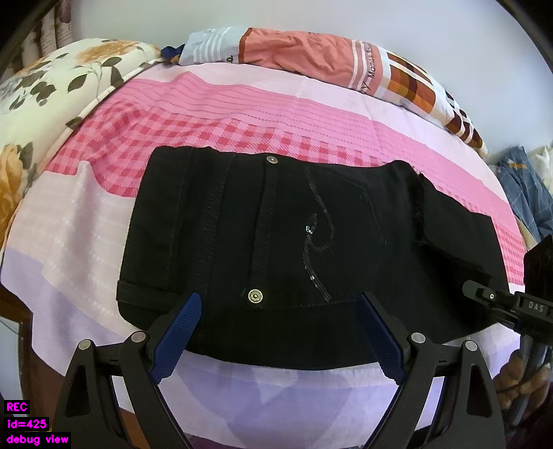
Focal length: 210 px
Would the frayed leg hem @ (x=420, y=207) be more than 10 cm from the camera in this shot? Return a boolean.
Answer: True
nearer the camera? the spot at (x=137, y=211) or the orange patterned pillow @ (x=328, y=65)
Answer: The spot at (x=137, y=211).
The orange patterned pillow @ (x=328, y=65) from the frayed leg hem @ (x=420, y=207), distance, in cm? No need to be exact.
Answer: 40 cm.
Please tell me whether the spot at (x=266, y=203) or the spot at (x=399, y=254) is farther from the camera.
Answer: The spot at (x=399, y=254).
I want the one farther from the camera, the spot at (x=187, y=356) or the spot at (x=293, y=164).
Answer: The spot at (x=293, y=164).
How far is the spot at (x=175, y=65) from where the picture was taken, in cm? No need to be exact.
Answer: 35 cm.
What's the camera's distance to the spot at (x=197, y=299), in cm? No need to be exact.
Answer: 11 cm.
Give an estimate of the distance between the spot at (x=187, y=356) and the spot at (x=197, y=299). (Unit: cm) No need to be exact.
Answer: 6 cm.
